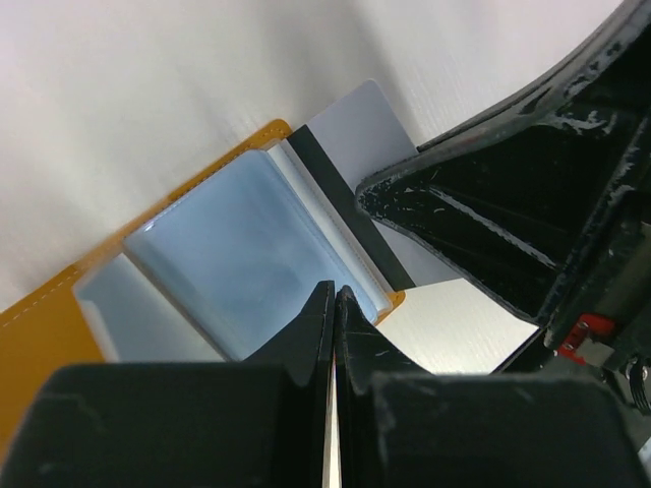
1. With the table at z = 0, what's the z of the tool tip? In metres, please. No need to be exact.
0.03 m
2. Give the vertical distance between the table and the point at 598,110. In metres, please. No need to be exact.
0.11 m
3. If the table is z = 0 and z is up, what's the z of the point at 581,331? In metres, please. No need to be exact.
0.10 m
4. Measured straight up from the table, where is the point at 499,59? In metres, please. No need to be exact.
0.00 m
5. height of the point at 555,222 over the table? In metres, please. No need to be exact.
0.09 m
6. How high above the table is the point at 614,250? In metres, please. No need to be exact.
0.11 m
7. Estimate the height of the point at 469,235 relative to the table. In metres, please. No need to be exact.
0.06 m
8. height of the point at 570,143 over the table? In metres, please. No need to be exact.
0.10 m
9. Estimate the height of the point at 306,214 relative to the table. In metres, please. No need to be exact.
0.00 m
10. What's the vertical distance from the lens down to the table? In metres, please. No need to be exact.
0.17 m
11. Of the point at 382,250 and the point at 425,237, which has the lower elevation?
the point at 382,250
